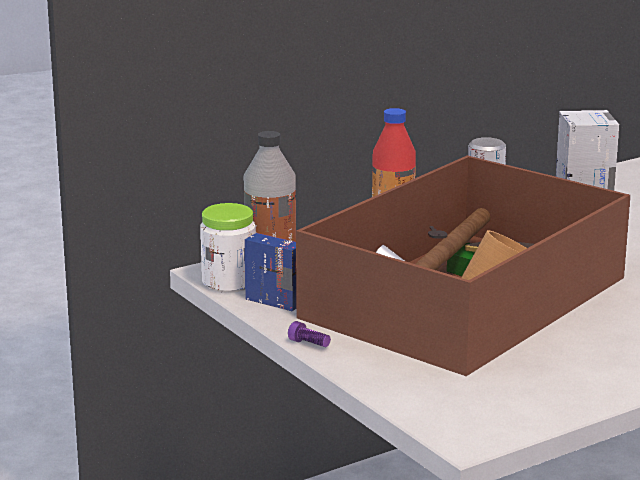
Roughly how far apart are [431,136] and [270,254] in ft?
2.681

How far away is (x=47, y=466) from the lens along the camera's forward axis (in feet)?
9.338

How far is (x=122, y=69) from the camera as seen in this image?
2334 mm

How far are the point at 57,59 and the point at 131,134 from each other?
178 mm

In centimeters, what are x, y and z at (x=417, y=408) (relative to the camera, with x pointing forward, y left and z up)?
(173.2, -11.0, -19.0)

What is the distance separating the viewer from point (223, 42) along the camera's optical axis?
7.932 ft

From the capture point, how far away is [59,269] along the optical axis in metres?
3.722

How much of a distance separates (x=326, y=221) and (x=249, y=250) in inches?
4.35

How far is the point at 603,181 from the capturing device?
2104mm

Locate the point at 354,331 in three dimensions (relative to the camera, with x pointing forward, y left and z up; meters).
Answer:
(1.900, -0.043, -0.113)

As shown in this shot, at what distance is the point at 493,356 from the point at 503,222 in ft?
1.219

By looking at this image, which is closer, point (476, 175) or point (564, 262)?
point (564, 262)

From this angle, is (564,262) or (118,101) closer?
(564,262)

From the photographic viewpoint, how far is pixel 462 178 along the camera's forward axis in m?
2.182

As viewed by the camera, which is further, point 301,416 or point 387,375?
point 301,416

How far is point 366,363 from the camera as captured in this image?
183.8cm

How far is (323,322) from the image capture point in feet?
6.330
